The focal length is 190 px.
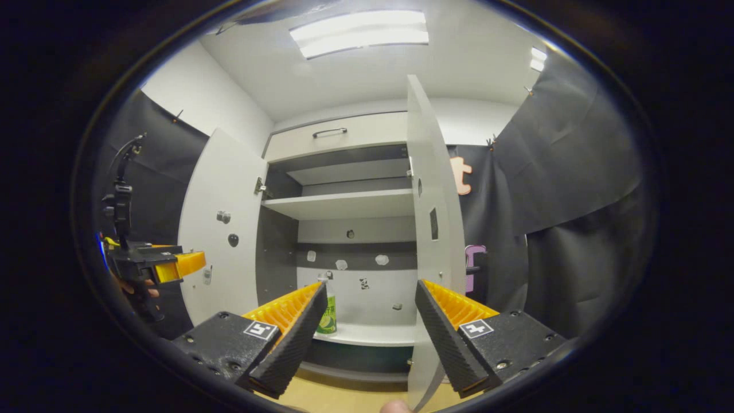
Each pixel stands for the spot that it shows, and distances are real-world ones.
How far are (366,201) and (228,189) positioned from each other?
1.217 ft

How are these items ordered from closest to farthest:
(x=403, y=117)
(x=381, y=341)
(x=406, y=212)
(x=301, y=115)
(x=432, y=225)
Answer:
1. (x=432, y=225)
2. (x=381, y=341)
3. (x=403, y=117)
4. (x=406, y=212)
5. (x=301, y=115)

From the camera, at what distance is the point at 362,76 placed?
127.2 centimetres

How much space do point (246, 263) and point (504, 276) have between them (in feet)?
3.673

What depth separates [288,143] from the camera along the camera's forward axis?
1.775 feet

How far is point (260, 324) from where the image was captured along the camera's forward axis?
6.3cm

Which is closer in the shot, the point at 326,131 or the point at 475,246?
the point at 326,131

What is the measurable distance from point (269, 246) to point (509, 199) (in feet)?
3.897

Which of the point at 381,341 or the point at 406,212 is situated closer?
the point at 381,341

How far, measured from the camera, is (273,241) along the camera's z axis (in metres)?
0.554

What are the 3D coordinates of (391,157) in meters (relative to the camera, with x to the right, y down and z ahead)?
(0.077, -0.191, 0.558)

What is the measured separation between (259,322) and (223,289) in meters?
0.392

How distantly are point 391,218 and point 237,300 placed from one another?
0.623 meters

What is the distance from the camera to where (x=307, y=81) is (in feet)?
4.085

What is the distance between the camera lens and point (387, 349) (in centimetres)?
46.7

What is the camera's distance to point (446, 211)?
0.166 m

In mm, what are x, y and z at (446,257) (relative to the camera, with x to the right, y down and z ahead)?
(78, 52, 166)

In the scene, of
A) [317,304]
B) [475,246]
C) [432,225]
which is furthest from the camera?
[475,246]

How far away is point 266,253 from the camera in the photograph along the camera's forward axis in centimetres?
50.8

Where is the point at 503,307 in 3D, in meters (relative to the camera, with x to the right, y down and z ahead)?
(0.730, 0.591, 0.644)

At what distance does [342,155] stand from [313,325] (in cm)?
52.2

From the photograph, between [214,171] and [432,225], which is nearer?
[432,225]

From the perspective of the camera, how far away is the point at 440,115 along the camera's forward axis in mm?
1224
